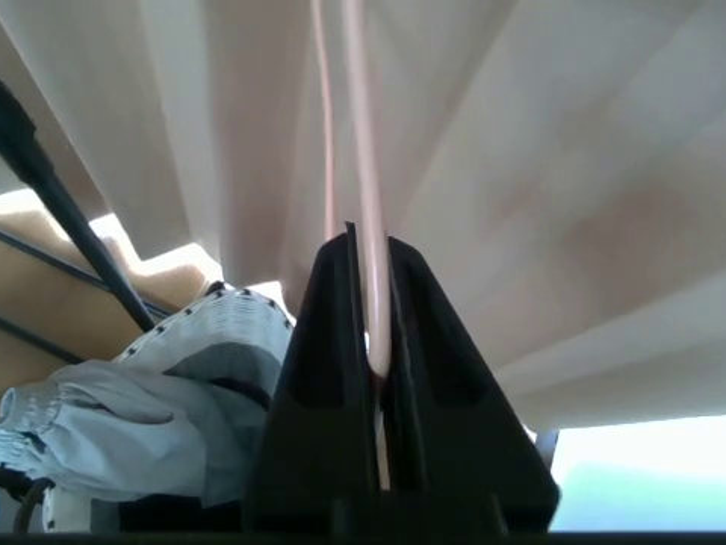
**depth of the spot at pixel <528, 96>
Answer in a sentence.**
Measured from the camera, the spot at pixel <528, 96> is 17.6in away.

**depth of the spot at pixel <49, 238>
Answer in a sentence.**
Measured from the camera, the spot at pixel <49, 238> is 38.2in away.

**depth of the spot at pixel <171, 300>
Answer in a sentence.**
Measured from the camera, the spot at pixel <171, 300> is 40.1in away.

**depth of the spot at pixel <645, 111>
Answer in a sentence.**
Measured from the camera, the spot at pixel <645, 111> is 16.9in away.

**depth of the spot at pixel <300, 35>
Answer in a sentence.**
Measured from the camera, the spot at pixel <300, 35> is 18.1in away.

**depth of the spot at pixel <15, 380>
Answer in a sentence.**
Measured from the camera, the spot at pixel <15, 380> is 34.8in away.

